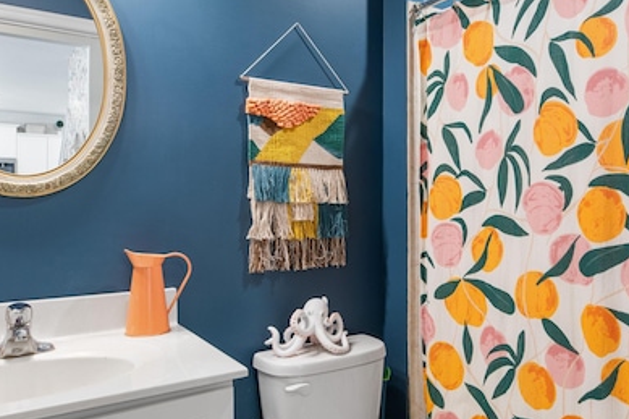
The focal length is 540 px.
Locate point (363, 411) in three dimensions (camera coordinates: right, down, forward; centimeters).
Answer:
(16, 64, 165)

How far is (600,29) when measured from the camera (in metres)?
1.19

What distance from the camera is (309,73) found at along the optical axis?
1.84 metres

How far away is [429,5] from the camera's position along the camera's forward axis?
5.75 feet

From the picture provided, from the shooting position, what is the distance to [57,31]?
1499 mm

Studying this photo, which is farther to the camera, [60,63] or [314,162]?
[314,162]

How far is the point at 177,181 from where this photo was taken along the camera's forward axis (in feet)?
5.34

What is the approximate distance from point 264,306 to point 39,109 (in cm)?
83

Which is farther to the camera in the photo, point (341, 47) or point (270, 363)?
point (341, 47)

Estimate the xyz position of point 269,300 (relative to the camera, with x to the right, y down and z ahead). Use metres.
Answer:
(-0.14, 0.30, 1.76)

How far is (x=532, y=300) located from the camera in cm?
132

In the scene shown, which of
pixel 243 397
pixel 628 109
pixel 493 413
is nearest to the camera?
pixel 628 109

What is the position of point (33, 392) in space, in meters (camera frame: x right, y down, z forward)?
(-0.63, 0.42, 1.28)

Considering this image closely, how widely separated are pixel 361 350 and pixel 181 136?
0.84 m

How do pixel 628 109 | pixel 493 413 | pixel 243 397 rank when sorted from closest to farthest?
pixel 628 109
pixel 493 413
pixel 243 397

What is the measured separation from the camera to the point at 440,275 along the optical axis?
164 cm

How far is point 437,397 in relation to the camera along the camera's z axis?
1645 millimetres

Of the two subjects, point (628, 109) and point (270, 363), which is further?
point (270, 363)

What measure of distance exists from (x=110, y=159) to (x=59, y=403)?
737mm

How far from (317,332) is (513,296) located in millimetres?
606

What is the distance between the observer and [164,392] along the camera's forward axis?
109cm

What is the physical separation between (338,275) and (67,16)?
3.58 ft

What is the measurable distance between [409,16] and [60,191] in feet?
3.92
